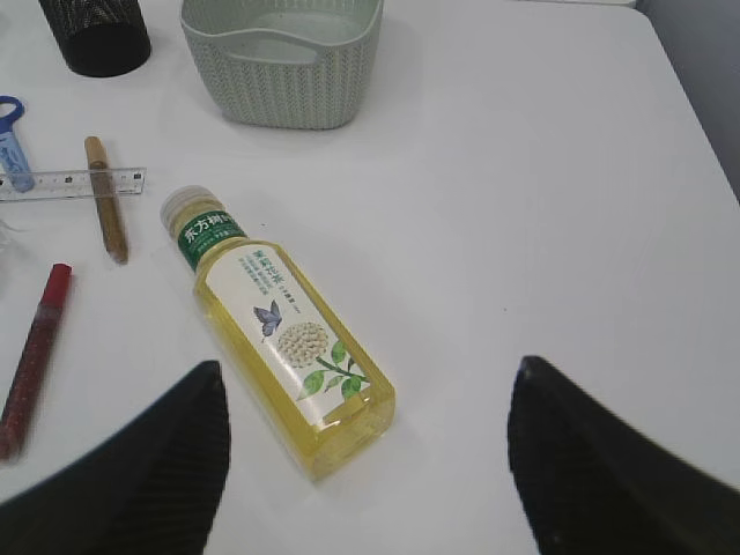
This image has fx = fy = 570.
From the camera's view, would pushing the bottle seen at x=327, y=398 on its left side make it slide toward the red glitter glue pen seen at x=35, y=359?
no

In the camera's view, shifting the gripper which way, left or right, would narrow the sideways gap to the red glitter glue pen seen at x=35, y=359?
left

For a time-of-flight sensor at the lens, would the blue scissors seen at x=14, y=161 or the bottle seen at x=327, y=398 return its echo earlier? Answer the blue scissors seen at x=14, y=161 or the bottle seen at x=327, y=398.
the bottle

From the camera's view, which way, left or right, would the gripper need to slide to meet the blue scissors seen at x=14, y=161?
left

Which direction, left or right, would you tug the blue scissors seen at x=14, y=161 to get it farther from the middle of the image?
left

